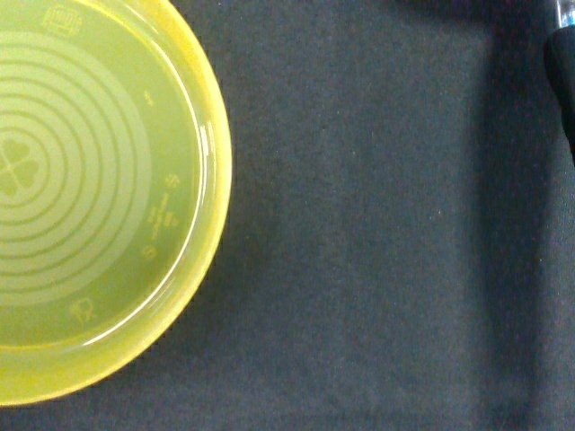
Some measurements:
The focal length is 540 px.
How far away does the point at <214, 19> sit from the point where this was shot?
~22.9 cm
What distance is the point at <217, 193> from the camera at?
~21.9 cm
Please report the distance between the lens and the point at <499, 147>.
~22.9 cm
